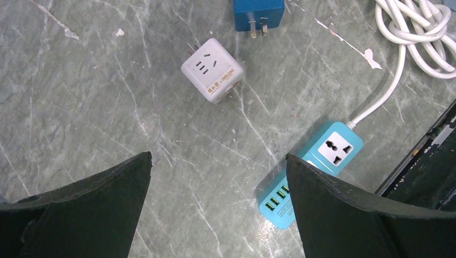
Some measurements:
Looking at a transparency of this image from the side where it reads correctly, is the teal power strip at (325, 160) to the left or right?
right
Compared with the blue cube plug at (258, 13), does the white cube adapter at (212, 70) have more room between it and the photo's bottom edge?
no
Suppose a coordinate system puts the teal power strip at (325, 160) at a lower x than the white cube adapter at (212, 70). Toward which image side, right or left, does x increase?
left
